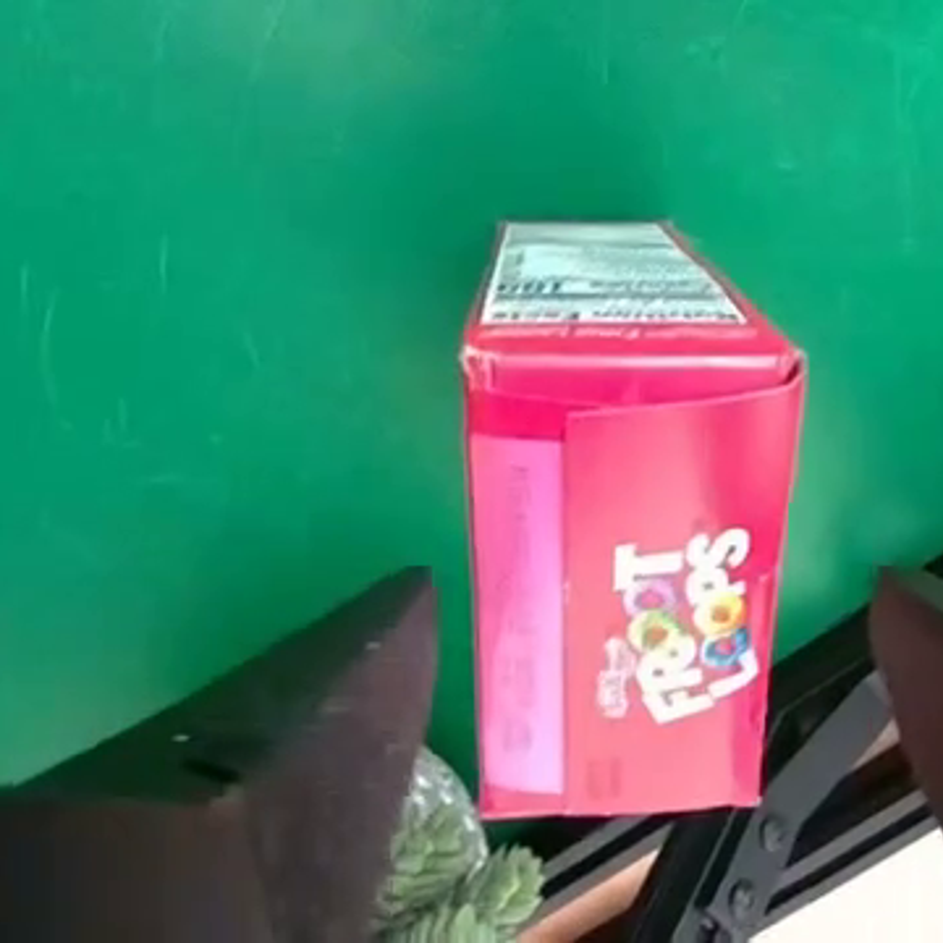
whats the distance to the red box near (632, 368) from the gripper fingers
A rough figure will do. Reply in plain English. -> The red box lies roughly 33 mm from the fingertips.
